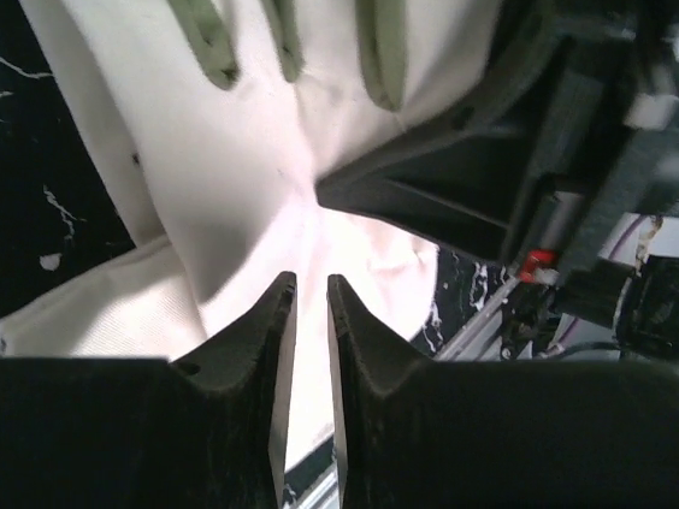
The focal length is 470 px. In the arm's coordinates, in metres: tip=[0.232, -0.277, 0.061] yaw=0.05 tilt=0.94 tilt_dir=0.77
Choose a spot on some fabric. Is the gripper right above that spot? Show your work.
Fabric: pixel (228, 163)
Where the gripper would land: (240, 253)
Gap right in the picture ≈ -0.004 m
Gap up in the picture ≈ 0.034 m
Picture right, in the arm's axes = (cos(yaw), sin(yaw)) = (cos(0.05), sin(0.05)) = (0.999, 0.050)
Picture up, in the arm's axes = (-sin(yaw), cos(yaw)) = (-0.050, 0.999)
Move = gap right × picture right + gap up × picture up = -0.004 × (0.999, 0.050) + 0.034 × (-0.050, 0.999) = (-0.006, 0.034) m
New position = tip + move = (0.232, -0.277) + (-0.006, 0.034) = (0.226, -0.243) m
Length of the move = √((-0.006)² + 0.034²) = 0.035 m
Lined up (within 0.02 m)? 0.035 ≥ 0.02, so no
